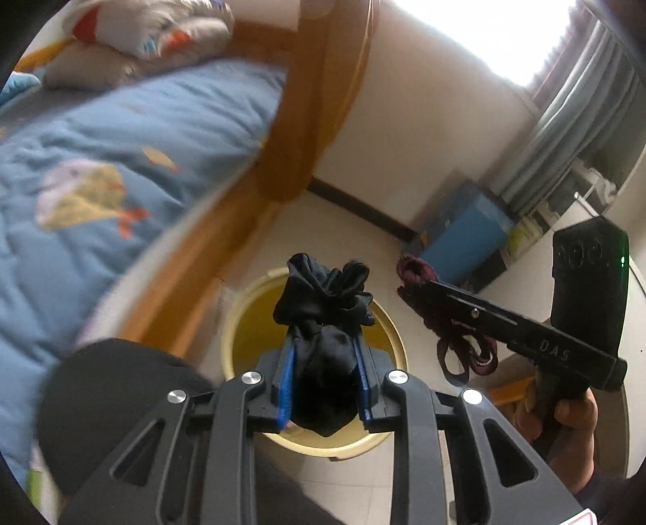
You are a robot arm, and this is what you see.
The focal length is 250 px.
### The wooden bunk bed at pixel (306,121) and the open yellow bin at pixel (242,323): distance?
About 324 millimeters

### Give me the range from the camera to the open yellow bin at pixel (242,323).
About 339 millimeters

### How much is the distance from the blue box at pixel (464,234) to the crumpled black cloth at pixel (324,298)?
About 884 millimeters

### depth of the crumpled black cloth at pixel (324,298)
About 112 millimeters

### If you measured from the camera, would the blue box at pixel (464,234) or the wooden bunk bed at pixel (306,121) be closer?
The wooden bunk bed

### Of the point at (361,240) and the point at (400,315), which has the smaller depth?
The point at (400,315)

